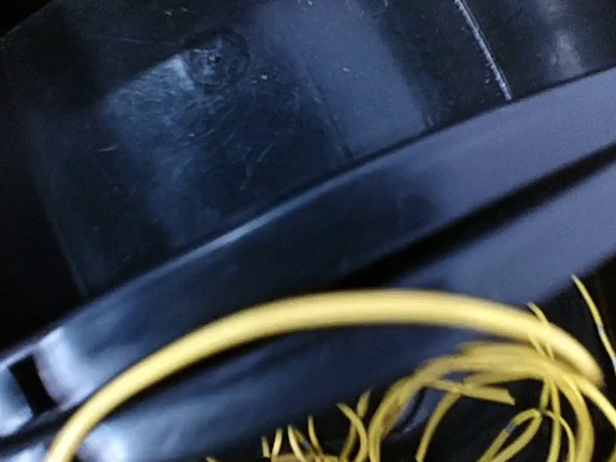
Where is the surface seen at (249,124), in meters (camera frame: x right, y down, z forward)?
(-0.016, -0.030, 0.114)

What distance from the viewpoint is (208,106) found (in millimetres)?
114

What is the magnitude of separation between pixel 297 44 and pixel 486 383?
116 millimetres

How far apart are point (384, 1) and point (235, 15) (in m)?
0.045

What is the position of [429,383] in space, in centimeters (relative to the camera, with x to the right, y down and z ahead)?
(3.5, 4.5, 11.5)

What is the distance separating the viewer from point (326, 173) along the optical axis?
0.378ft

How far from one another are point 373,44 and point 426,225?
0.094 metres

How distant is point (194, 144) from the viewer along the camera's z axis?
11.4cm

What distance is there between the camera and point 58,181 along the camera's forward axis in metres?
0.112

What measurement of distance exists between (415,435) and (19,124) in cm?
15.8

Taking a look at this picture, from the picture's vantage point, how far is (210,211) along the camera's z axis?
4.51 inches

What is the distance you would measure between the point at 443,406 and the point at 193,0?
0.145 meters

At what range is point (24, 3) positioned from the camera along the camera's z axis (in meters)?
0.102

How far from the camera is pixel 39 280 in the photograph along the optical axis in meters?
0.098

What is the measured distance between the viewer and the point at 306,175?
115 millimetres

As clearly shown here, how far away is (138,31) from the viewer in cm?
11.2

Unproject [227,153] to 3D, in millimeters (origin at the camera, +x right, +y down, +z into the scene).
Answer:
(-22, -22, 114)

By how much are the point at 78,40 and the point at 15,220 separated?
0.194 ft
